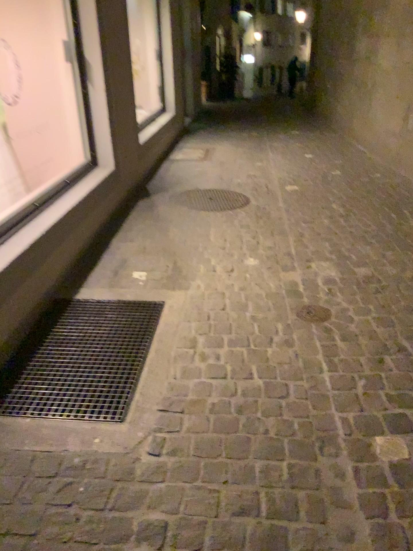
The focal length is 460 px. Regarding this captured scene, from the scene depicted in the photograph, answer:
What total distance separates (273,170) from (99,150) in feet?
6.30

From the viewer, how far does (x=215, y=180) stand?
179 inches

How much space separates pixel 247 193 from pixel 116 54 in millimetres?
1608

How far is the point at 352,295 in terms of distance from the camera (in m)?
2.54

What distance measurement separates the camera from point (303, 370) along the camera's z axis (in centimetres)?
199

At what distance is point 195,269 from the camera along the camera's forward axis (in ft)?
9.46

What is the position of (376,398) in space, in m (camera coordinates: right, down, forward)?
(0.68, 0.51, 1.81)

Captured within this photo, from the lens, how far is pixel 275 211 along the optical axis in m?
3.78

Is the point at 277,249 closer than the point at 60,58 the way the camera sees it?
Yes

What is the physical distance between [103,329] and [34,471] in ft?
2.79

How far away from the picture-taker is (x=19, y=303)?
2.30 m

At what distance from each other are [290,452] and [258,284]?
1220 mm

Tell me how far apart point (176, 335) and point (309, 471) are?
37.0 inches

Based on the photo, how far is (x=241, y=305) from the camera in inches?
97.6

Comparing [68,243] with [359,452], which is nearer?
[359,452]

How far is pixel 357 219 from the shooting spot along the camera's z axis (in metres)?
3.51

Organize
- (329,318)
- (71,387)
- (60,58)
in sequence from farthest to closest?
(60,58)
(329,318)
(71,387)

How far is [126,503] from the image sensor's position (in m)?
1.44

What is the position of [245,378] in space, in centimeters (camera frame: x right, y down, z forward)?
(17, 47, 196)

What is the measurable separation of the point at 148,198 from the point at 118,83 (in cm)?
98

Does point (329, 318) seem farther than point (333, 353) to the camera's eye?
Yes

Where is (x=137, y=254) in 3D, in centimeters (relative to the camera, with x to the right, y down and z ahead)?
(-46, -10, 309)

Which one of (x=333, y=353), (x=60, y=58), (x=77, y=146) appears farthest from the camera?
(x=77, y=146)
